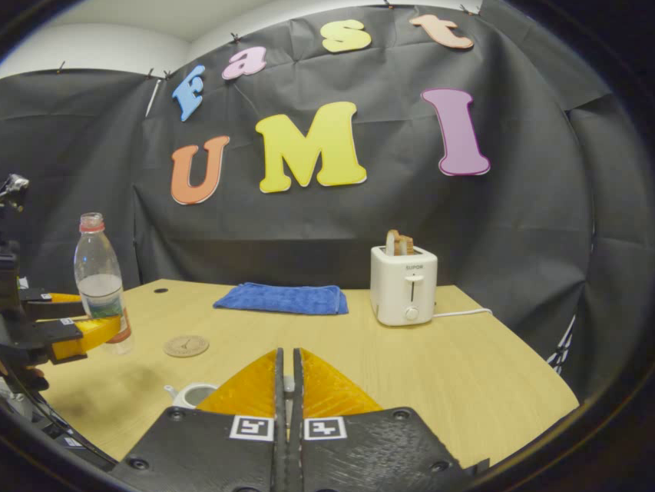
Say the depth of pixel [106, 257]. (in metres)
0.185 m.
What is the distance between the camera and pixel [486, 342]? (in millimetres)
357 mm.
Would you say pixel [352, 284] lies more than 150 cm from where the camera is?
No.
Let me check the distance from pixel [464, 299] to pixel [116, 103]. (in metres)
1.941 m.
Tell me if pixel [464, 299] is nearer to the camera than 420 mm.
No.
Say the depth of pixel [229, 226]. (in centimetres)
82.6 cm.
